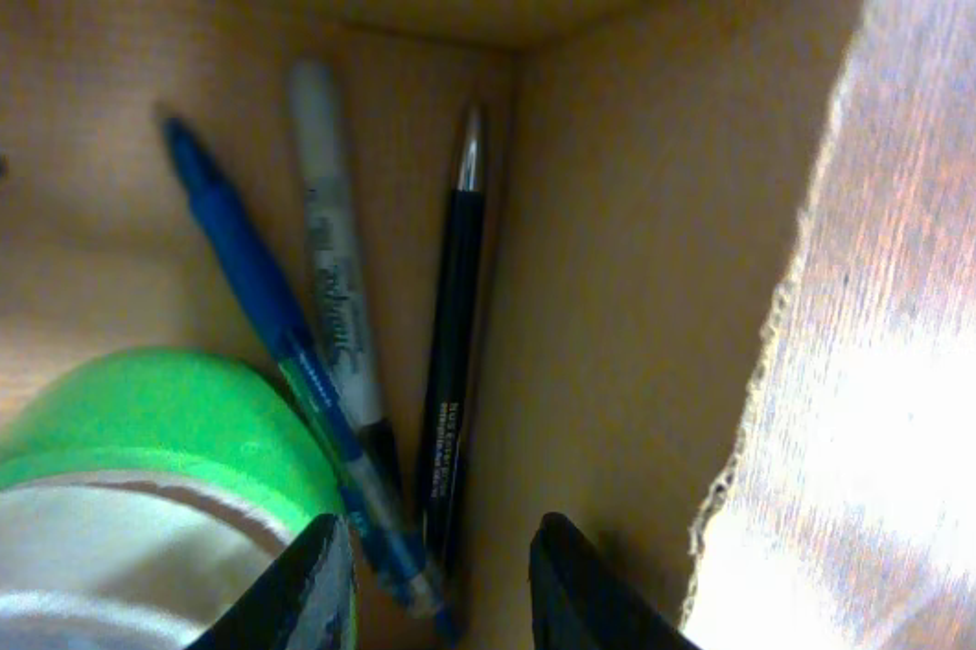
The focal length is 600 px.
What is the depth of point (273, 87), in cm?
13.4
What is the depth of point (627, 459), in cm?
9.1
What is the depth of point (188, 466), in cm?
11.0
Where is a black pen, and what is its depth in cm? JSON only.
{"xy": [441, 452], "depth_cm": 16.7}
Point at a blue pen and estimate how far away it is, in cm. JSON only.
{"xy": [396, 555], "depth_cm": 16.5}
